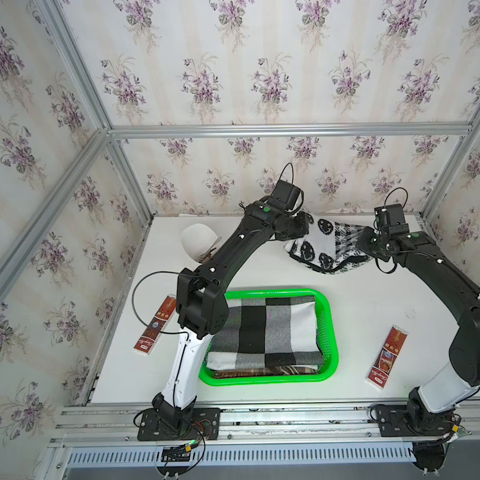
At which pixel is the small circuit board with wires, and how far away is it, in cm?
(181, 453), 72.7 cm
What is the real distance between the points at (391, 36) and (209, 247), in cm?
81.9
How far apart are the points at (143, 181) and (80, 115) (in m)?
0.318
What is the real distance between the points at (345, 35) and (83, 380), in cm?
122.6
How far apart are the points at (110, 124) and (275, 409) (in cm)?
99.8
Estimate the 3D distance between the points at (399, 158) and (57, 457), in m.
1.344
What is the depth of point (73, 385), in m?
0.815
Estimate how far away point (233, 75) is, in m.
0.866
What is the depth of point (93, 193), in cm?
92.4
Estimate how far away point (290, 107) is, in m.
0.936
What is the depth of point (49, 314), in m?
0.743
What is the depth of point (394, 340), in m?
0.876
